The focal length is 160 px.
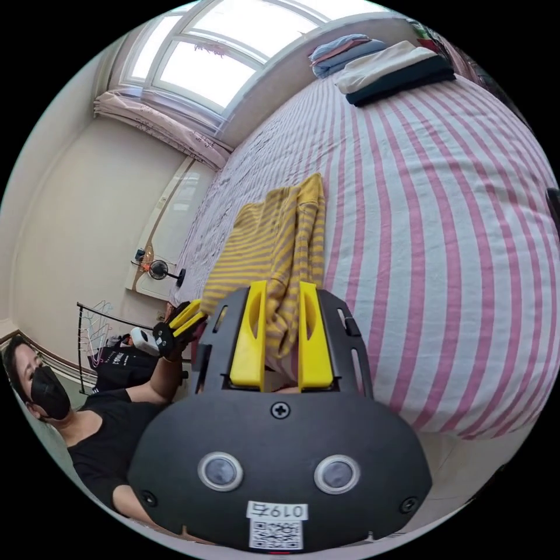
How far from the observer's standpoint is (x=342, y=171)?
318 millimetres

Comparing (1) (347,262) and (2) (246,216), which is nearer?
(1) (347,262)

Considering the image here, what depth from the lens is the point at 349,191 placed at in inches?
11.30

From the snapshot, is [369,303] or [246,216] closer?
[369,303]

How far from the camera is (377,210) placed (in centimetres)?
22.7

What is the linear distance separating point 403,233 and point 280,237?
0.737 ft

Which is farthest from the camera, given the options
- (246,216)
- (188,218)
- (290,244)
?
(188,218)

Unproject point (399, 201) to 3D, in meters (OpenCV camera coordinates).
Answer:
(0.183, -0.128, 0.196)

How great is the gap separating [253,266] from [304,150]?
0.505 metres

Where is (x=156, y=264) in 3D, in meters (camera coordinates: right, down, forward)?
(-1.457, -0.223, 1.546)

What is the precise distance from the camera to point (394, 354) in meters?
0.160

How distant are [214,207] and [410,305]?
1.784 metres

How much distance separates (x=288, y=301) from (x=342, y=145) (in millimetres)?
450

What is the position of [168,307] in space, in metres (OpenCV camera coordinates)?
(-1.449, 0.294, 1.769)

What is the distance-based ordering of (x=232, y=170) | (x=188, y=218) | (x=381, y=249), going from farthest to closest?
(x=188, y=218) > (x=232, y=170) > (x=381, y=249)

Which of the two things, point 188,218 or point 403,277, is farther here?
point 188,218

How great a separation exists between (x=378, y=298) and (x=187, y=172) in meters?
3.310

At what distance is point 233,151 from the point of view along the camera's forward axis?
225.7 cm

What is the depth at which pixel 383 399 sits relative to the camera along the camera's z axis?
0.157 metres

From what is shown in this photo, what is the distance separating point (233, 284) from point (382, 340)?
32.9cm

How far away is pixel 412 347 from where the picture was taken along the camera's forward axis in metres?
0.145

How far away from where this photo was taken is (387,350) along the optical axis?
0.168 m

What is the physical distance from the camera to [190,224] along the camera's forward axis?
2276 millimetres
